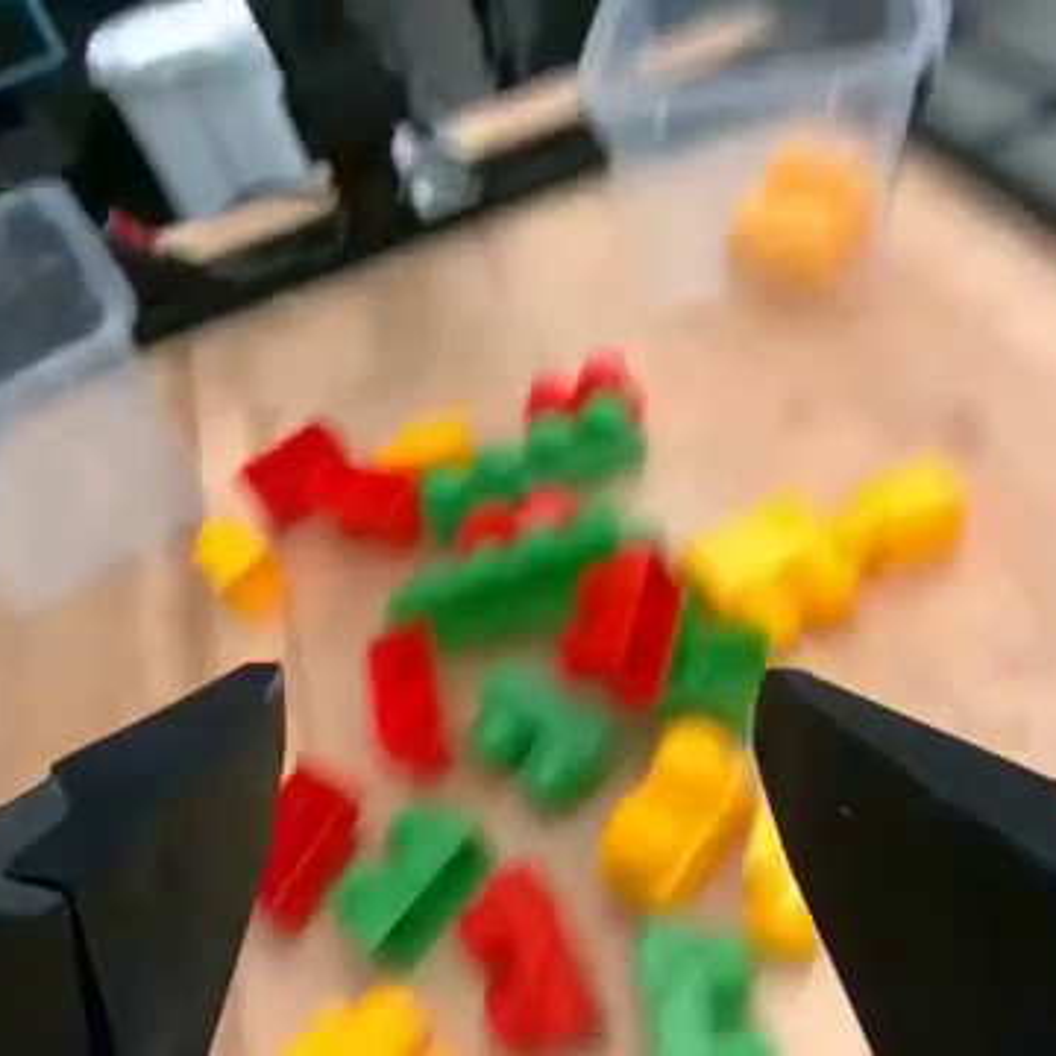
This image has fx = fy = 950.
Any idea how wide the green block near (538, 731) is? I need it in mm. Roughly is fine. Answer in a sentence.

I'd put it at 43 millimetres.

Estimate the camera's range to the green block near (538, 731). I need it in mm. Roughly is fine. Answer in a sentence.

Its depth is about 405 millimetres.

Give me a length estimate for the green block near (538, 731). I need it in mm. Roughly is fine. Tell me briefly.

Around 61 millimetres, longest side.

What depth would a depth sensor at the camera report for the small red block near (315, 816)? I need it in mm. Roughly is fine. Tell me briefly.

Estimated at 401 millimetres.

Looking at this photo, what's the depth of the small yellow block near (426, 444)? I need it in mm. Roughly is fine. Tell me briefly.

541 millimetres, roughly.

